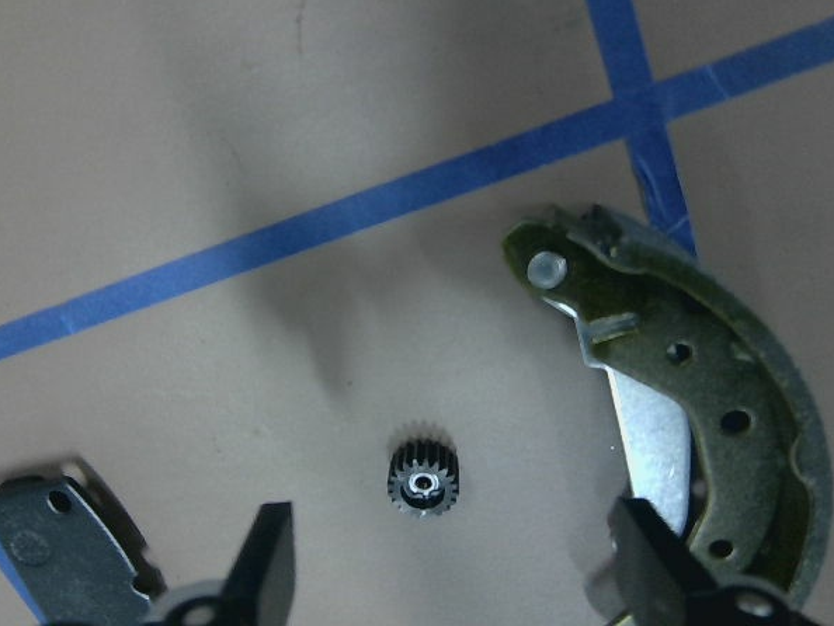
> Determine whether the small black bearing gear is within 5 centimetres of the end-effector fingertips. Return JSON.
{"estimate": true}
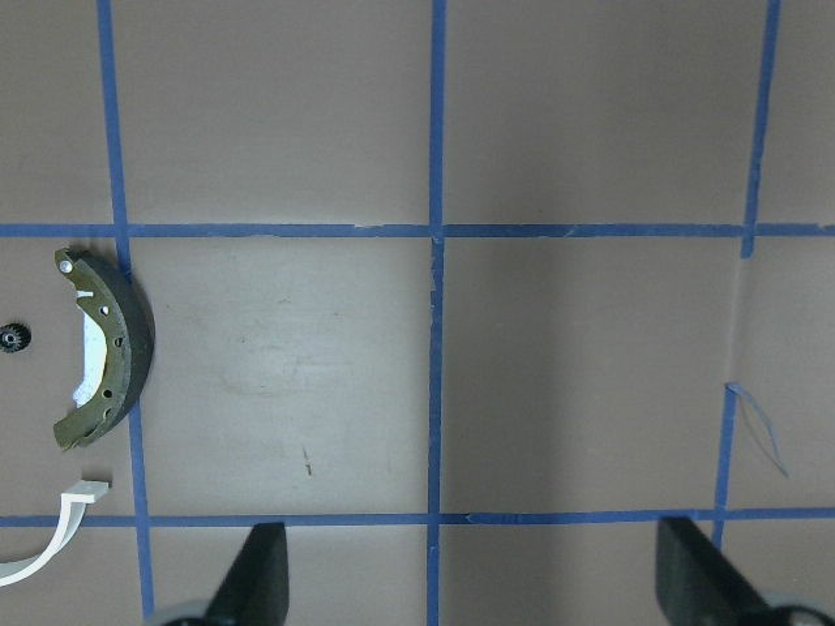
> Determine whether the small black bearing gear is within 20 centimetres of the end-effector fingertips. Return JSON.
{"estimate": false}
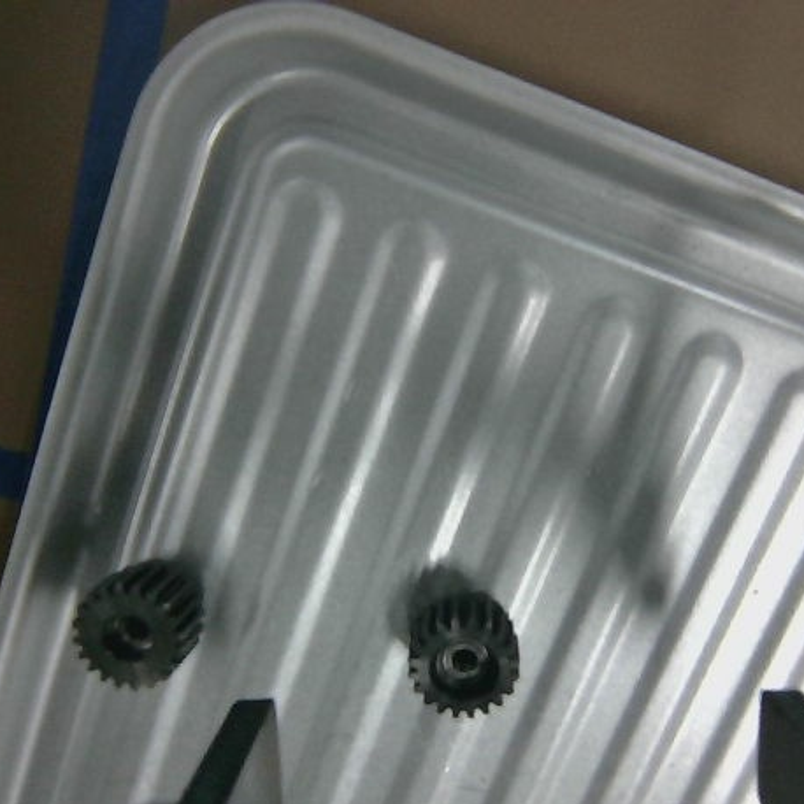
> Determine whether the small black bearing gear near <139, 622> is within 18 centimetres of the end-effector fingertips. Return JSON.
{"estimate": true}
